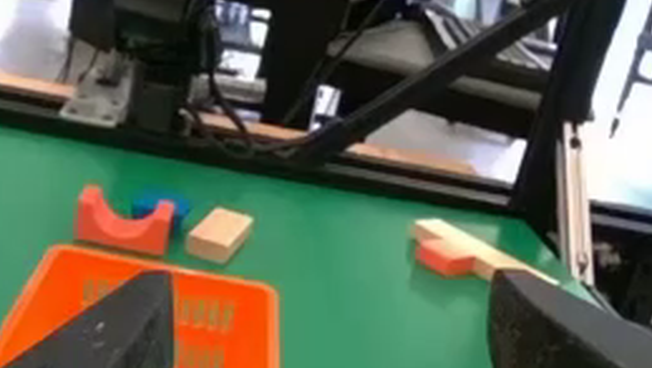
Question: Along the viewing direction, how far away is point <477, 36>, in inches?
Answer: About 28.3 in.

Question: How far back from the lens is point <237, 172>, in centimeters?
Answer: About 72.3 cm.

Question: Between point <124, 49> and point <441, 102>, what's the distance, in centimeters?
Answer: About 48.5 cm.

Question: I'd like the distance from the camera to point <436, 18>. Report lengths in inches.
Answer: About 52.7 in.

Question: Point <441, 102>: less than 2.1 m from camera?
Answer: Yes.

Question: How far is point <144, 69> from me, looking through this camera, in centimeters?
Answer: About 72.3 cm.

